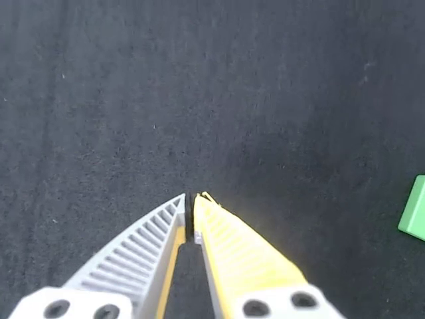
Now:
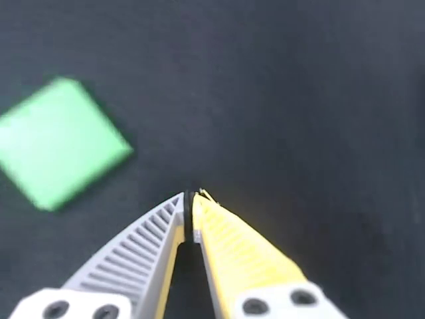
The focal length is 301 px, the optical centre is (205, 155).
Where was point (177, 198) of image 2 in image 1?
moved
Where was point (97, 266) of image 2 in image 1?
on the gripper
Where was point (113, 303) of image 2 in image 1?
on the gripper
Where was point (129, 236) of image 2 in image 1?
on the gripper
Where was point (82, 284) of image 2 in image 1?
on the gripper
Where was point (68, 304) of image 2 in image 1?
on the gripper
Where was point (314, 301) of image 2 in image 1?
on the gripper
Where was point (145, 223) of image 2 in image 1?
on the gripper
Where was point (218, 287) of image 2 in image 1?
on the gripper
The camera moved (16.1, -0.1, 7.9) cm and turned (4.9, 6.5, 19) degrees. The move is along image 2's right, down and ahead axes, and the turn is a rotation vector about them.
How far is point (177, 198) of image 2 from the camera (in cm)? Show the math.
Match in image 1: it moved, so can't triangulate
Estimated depth ~ 12.1 cm
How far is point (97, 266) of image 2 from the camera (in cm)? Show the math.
Match in image 1: it moves with the camera, so can't triangulate
Estimated depth ~ 8.7 cm
